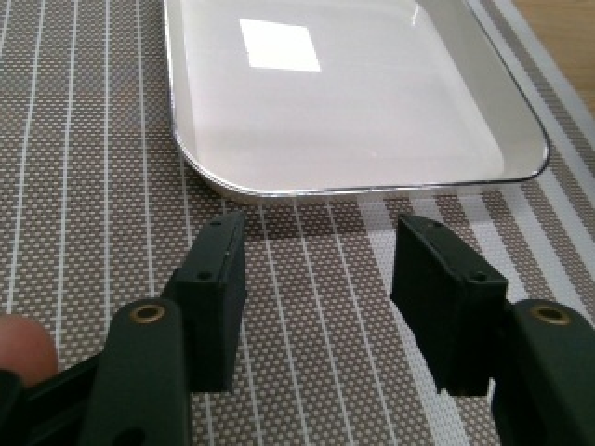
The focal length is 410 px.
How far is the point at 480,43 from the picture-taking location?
218 millimetres

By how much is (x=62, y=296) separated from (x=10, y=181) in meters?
0.044

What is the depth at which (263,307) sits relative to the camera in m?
0.126

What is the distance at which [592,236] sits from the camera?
0.568 ft

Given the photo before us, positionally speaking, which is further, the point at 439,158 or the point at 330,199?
the point at 439,158

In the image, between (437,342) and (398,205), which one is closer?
(437,342)

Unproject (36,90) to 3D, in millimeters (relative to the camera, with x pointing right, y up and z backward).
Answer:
(-96, 49, -145)

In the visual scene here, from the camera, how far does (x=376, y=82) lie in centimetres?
18.8

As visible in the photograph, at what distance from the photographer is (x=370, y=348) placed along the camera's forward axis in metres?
0.127

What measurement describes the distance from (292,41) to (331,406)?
0.156 meters

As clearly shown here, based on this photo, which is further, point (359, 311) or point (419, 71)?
point (419, 71)

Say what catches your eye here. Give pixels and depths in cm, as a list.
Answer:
- tray [357, 103]: 17.9 cm

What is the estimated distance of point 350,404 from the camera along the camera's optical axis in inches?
4.64

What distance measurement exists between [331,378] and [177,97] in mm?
115

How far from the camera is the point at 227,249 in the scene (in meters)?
0.083

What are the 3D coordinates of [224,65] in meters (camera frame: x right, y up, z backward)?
(-0.031, 0.067, -0.171)

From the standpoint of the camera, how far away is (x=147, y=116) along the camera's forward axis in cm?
15.0

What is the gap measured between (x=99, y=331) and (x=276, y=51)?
138mm
